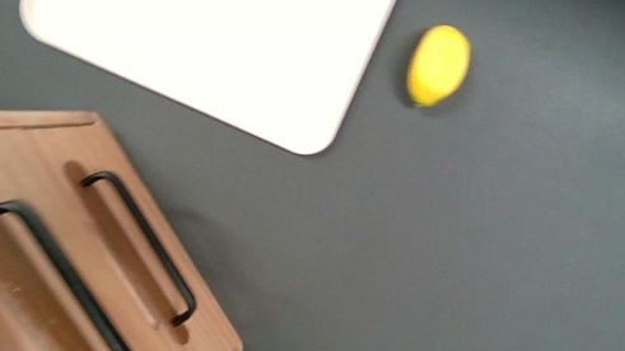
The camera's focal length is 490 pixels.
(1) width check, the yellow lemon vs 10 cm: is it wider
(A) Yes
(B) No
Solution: (B) No
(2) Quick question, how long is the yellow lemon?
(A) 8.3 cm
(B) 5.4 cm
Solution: (A) 8.3 cm
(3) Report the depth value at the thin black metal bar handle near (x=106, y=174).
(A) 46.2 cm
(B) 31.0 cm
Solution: (A) 46.2 cm
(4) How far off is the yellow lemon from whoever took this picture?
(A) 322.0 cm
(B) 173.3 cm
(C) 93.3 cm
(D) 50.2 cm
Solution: (D) 50.2 cm
